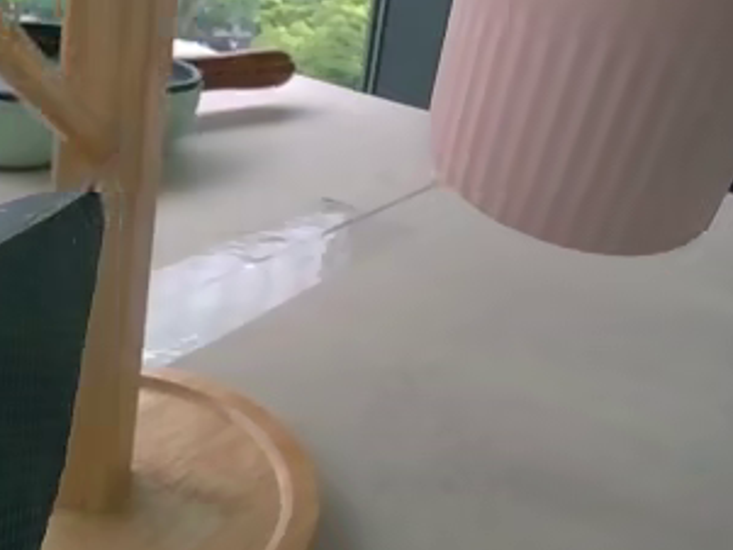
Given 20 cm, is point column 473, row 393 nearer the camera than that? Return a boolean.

false

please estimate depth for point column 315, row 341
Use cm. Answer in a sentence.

The depth of point column 315, row 341 is 39.2 cm.

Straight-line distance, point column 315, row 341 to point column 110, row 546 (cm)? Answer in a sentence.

As the crow flies, point column 315, row 341 to point column 110, row 546 is 15.8 cm.

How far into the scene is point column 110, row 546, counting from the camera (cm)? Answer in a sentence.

The distance between the lens and point column 110, row 546 is 24.6 cm.

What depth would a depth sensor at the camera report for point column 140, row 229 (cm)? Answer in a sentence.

Point column 140, row 229 sits 23.6 cm from the camera.

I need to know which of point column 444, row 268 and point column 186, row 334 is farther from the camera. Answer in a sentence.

Between point column 444, row 268 and point column 186, row 334, the more distant from the lens is point column 444, row 268.

